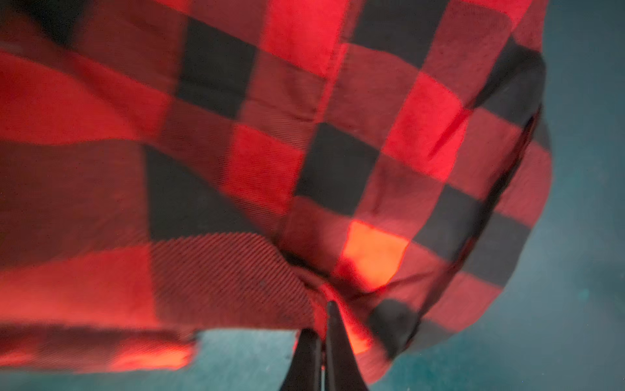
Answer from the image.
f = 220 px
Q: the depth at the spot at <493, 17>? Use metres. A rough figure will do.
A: 0.12 metres.
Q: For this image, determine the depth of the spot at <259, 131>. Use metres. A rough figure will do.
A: 0.13 metres.
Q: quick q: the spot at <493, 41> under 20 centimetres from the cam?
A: Yes.
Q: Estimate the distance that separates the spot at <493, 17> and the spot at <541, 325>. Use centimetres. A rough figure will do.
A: 21 centimetres.
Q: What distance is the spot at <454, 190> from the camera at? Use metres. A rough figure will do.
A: 0.14 metres.
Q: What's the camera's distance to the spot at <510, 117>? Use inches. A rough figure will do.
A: 5 inches.
